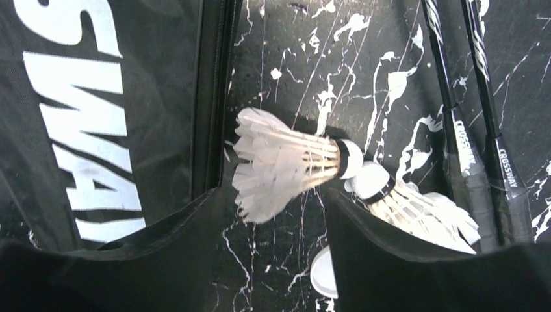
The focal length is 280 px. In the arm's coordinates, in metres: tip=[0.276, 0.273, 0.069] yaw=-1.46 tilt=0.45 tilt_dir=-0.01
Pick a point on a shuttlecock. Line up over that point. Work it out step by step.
Shuttlecock: pixel (297, 159)
Where the gripper would land: (272, 190)
Gap right in the image ~ 0.014 m
Gap up in the image ~ 0.016 m
Image right, in the arm's axes = (cos(yaw), sin(yaw)) = (cos(-1.46), sin(-1.46)) = (0.111, -0.994)
Image up, in the arm's axes = (-sin(yaw), cos(yaw)) = (0.994, 0.111)
Move = gap right * image right + gap up * image up = 0.014 * (0.111, -0.994) + 0.016 * (0.994, 0.111) = (0.017, -0.012) m
New position = tip + move = (0.276, 0.273) + (0.017, -0.012) = (0.293, 0.261) m
Distance to move = sqrt(0.017**2 + (-0.012)**2) = 0.021 m
Lined up to begin with (within 0.02 m)? 0.021 >= 0.02, so no
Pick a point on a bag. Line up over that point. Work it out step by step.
Bag: pixel (115, 67)
Where the gripper would land: (272, 190)
Gap right in the image ~ -0.090 m
Gap up in the image ~ 0.061 m
Image right, in the arm's axes = (cos(yaw), sin(yaw)) = (cos(-1.46), sin(-1.46)) = (0.111, -0.994)
Image up, in the arm's axes = (-sin(yaw), cos(yaw)) = (0.994, 0.111)
Move = gap right * image right + gap up * image up = -0.090 * (0.111, -0.994) + 0.061 * (0.994, 0.111) = (0.051, 0.096) m
New position = tip + move = (0.276, 0.273) + (0.051, 0.096) = (0.327, 0.369) m
Distance to move = sqrt(0.051**2 + 0.096**2) = 0.109 m
Lined up to begin with (within 0.02 m)? 0.109 >= 0.02, so no
